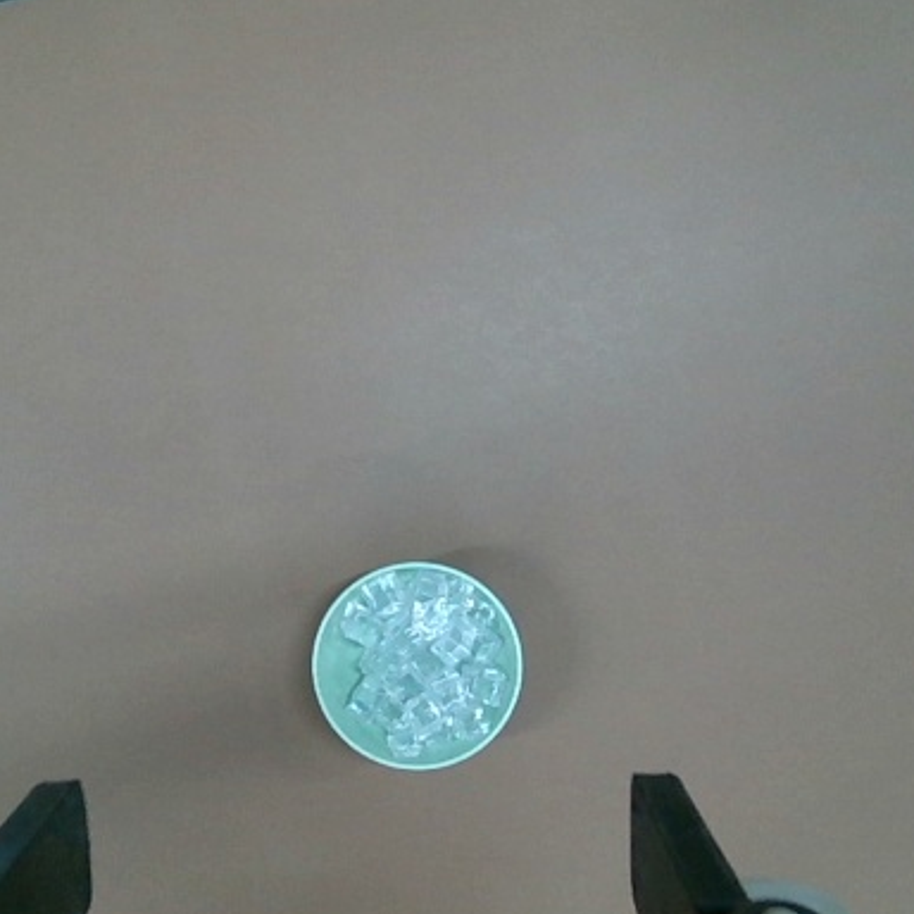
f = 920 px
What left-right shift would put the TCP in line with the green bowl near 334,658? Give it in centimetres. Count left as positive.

4.2

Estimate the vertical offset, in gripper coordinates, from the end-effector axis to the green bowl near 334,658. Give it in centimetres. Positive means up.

-12.0

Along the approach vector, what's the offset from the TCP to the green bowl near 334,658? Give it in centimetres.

42.4

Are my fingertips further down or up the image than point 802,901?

up

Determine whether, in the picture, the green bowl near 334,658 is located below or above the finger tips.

above

